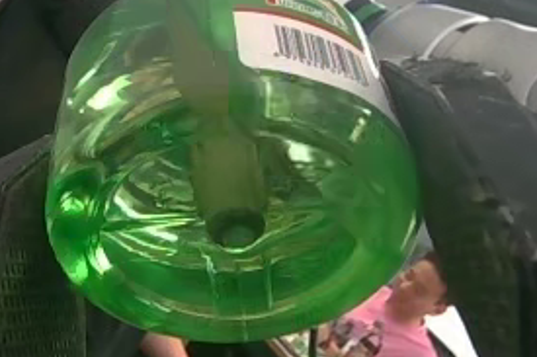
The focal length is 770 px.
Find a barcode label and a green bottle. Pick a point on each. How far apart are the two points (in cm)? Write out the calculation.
Barcode label: pixel (276, 41), depth ≈ 8.8 cm
Green bottle: pixel (233, 188), depth ≈ 8.8 cm
Gap in the image plane ≈ 1.8 cm
Depth gap = 8.8 - 8.8 = 0.0 cm
Straight-line distance = √(gap in the image plane² + depth gap²) = √(1.8² + 0.0²) = 1.8 cm
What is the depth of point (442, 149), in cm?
8.1
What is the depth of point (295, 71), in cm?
8.5
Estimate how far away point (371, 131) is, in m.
0.085
